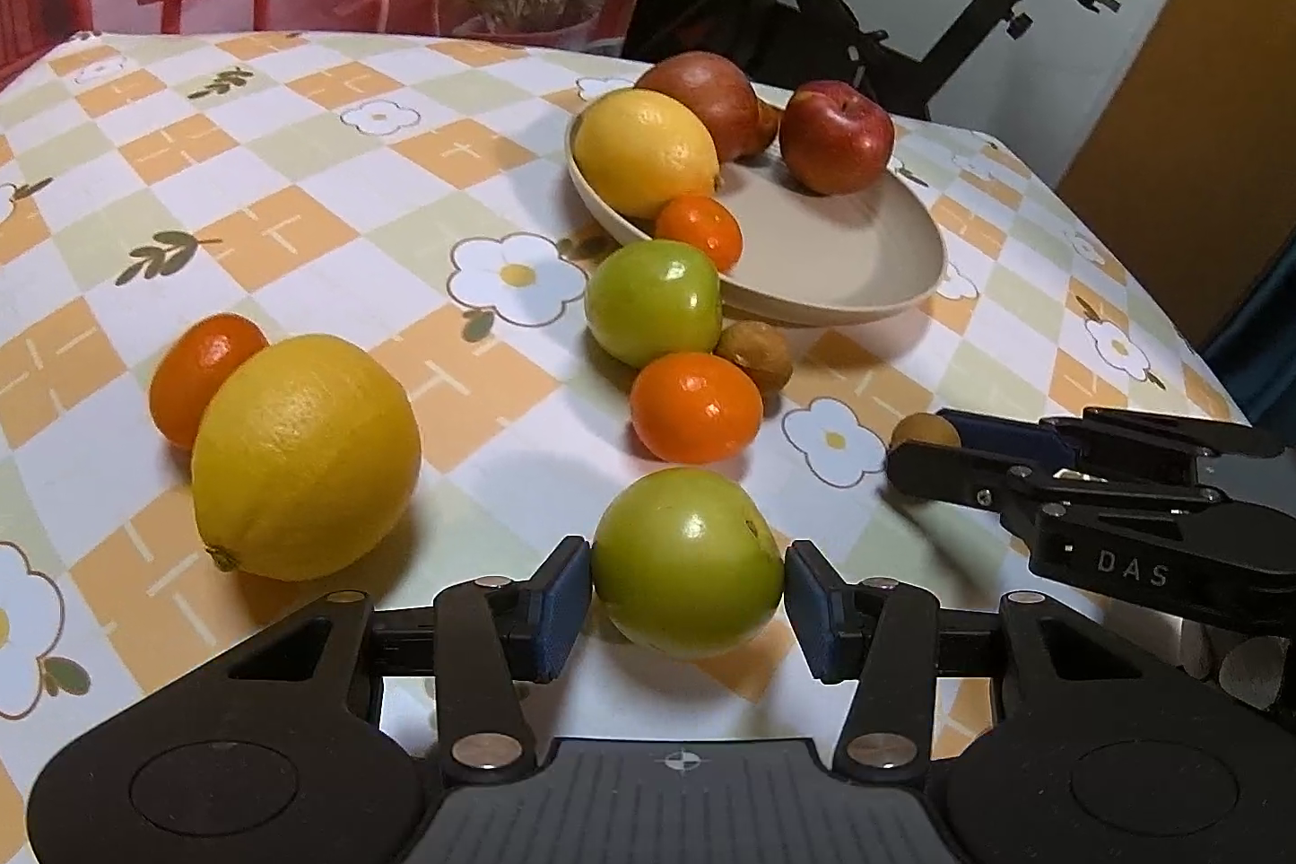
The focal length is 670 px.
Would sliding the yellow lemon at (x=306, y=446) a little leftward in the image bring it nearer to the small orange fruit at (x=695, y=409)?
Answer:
No.
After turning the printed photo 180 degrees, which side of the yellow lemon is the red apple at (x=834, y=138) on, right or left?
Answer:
Left.
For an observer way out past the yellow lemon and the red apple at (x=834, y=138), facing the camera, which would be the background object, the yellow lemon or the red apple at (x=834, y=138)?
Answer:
The yellow lemon.
